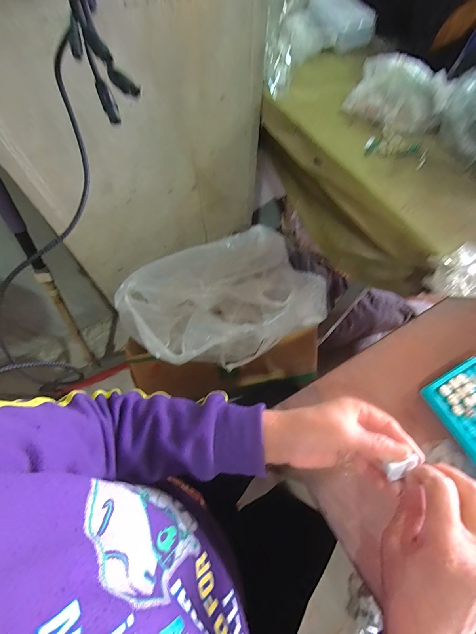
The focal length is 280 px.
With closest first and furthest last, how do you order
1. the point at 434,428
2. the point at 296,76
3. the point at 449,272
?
the point at 434,428, the point at 449,272, the point at 296,76

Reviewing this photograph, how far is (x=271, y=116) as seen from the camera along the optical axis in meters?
0.571

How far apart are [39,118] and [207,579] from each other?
22.89 inches

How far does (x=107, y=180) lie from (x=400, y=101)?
0.542m

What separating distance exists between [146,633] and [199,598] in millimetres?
87

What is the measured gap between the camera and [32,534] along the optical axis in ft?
0.511

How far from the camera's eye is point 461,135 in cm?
45.9

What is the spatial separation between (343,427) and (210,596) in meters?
0.188

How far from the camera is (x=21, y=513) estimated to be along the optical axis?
6.24 inches

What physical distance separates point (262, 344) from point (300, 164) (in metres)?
0.352

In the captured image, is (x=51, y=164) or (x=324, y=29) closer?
(x=51, y=164)

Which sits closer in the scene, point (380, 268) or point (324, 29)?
point (380, 268)

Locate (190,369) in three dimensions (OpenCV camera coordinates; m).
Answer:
(-0.104, 0.114, 0.617)

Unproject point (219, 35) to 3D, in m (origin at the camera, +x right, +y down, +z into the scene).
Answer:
(-0.030, -0.461, 0.464)

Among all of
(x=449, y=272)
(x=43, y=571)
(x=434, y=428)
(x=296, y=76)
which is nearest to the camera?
(x=43, y=571)

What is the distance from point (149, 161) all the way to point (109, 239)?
0.183 m

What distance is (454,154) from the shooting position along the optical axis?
486mm

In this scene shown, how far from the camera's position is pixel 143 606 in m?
0.174

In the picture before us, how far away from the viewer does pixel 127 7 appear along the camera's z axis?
1.262ft

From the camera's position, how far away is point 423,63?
475 millimetres

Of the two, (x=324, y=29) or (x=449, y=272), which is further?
(x=324, y=29)

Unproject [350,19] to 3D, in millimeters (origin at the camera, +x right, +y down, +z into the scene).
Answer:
(249, -660, 629)

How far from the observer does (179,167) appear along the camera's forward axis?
0.590m
